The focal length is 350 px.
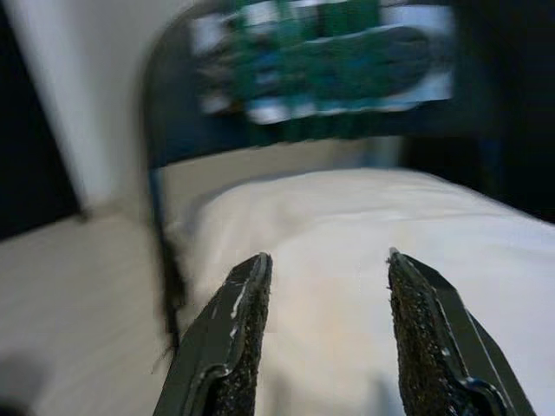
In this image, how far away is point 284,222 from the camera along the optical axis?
29.0cm

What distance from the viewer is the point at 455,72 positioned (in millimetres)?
396

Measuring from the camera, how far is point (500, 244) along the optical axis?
24.1cm

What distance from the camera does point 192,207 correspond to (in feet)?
1.46

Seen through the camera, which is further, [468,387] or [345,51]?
[345,51]

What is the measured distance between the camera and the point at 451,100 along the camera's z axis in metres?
0.40

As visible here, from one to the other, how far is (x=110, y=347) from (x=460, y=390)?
97.6 centimetres

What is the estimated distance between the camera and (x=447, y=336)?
0.07 metres

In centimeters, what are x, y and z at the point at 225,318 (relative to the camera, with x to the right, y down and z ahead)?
(-1.3, 2.5, 8.0)

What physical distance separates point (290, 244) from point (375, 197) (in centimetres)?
11.4

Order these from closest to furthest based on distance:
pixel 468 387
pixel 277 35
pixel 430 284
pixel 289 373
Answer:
pixel 468 387 → pixel 430 284 → pixel 289 373 → pixel 277 35

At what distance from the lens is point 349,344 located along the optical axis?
0.18 m

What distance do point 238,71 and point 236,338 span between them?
0.33 metres

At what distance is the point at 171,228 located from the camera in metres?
0.40

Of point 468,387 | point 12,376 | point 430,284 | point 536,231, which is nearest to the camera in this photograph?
point 468,387

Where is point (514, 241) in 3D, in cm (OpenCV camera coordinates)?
(16.4, 2.2, 24.5)

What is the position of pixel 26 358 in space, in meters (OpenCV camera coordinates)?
(-0.630, 0.366, 0.859)

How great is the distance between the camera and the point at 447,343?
0.07m

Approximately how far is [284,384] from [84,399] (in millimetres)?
828

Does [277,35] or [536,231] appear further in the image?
[277,35]

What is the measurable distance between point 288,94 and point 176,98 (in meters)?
0.12

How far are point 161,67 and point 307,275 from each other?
28.8cm

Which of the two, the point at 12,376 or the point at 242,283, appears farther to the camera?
the point at 12,376
